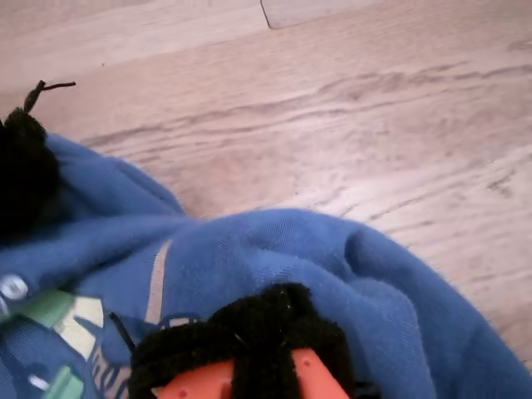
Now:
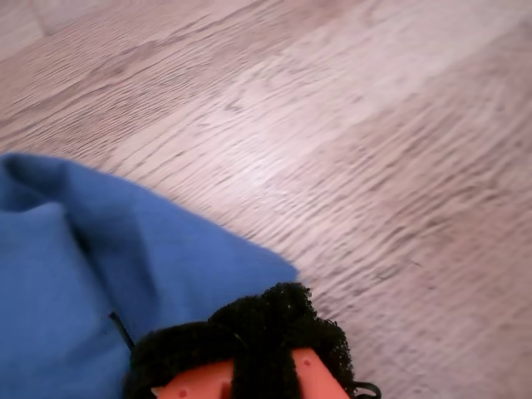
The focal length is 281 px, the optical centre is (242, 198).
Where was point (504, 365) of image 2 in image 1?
out of view
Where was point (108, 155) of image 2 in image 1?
[336, 194]
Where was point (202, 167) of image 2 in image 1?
[456, 250]
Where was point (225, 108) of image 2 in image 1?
[489, 186]
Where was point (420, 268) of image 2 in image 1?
out of view
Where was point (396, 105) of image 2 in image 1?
out of view
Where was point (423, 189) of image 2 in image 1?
out of view
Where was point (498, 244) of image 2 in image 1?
out of view
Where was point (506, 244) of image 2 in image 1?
out of view
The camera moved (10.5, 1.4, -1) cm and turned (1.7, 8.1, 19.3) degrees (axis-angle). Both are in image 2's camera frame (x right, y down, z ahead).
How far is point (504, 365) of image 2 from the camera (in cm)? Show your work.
Same point in image 1: out of view, so can't triangulate
Estimated depth ≈ 10.1 cm
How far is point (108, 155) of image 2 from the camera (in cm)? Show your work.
Same point in image 1: (336, 194)
Lens distortion: small
With the camera's turn undone = (336, 194) rotated by (-1.7, -8.1, -19.3) degrees = (289, 179)
Disparity in x = 289 − 108 = 181 px
Pixels from centre = 289 − 242 = 47 px
Depth = (focal length × move right − pixels from centre × move ahead) ÷ disparity = (281 × 10.5 − 47 × (-1)) ÷ 181 = (2950.5 − (-47)) ÷ 181 = 2997.5 ÷ 181 = 16.6 cm
